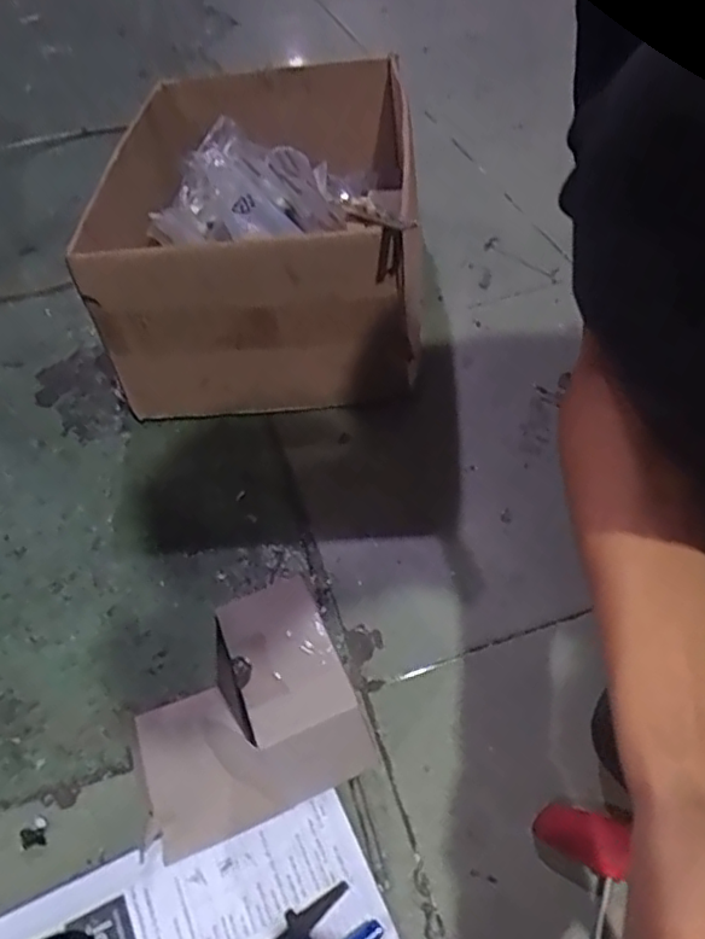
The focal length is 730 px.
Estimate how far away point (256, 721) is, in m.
0.441
